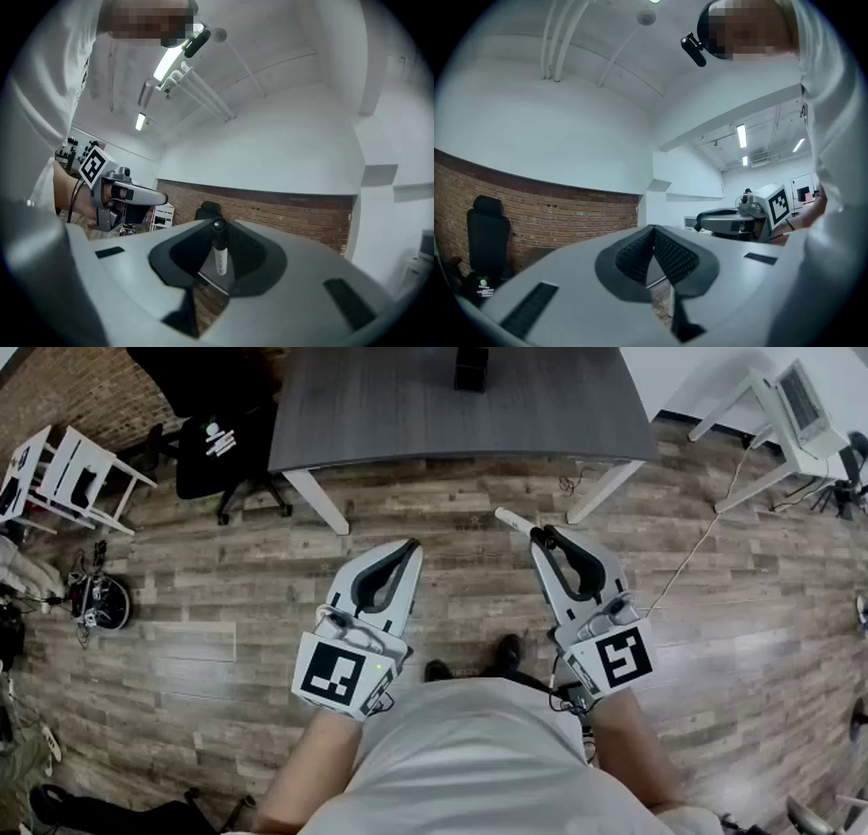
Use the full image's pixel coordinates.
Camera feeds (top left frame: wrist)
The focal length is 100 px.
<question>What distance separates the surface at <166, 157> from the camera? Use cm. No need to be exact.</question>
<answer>410 centimetres</answer>
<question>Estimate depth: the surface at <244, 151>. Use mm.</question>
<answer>1492 millimetres</answer>
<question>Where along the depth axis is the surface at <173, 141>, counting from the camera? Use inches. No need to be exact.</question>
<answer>164 inches</answer>
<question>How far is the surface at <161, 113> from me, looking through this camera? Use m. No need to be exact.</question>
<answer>2.21 metres</answer>
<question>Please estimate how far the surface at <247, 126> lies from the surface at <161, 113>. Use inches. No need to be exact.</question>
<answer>86 inches</answer>
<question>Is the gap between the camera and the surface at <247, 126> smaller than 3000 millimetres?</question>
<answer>yes</answer>
